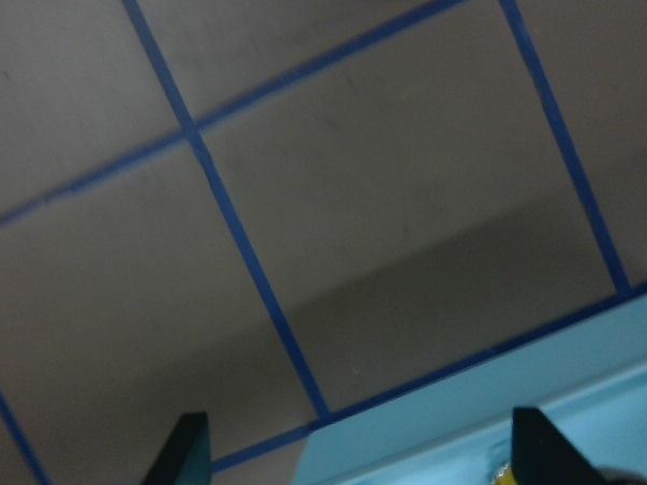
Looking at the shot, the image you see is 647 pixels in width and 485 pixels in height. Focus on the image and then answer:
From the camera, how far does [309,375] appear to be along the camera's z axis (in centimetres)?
38.3

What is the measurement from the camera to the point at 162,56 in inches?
14.20

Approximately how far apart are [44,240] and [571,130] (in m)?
0.401

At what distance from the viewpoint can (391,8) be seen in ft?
1.130

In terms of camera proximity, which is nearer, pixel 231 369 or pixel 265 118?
pixel 265 118

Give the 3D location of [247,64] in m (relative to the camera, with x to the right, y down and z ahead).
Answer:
(-0.055, -0.129, 0.357)

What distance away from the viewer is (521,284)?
36.2cm

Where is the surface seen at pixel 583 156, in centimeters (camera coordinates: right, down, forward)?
(18.4, -6.1, 34.8)

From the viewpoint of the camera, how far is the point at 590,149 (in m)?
0.347

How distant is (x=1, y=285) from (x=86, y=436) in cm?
13.9

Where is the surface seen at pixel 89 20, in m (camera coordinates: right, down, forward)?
(-0.172, -0.163, 0.361)

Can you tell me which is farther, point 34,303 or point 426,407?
point 34,303

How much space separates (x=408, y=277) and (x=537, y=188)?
0.366 ft

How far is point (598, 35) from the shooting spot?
13.27 inches

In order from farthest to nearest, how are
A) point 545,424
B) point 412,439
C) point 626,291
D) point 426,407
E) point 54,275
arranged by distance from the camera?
point 54,275 → point 626,291 → point 426,407 → point 412,439 → point 545,424

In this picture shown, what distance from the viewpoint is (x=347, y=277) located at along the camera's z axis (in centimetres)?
37.1

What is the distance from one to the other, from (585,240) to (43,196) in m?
0.406

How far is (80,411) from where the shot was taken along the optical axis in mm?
402

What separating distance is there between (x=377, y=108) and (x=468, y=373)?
20.1cm

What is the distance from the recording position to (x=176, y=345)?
388 millimetres

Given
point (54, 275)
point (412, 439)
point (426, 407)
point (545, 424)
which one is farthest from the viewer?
point (54, 275)

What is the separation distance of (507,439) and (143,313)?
0.294m
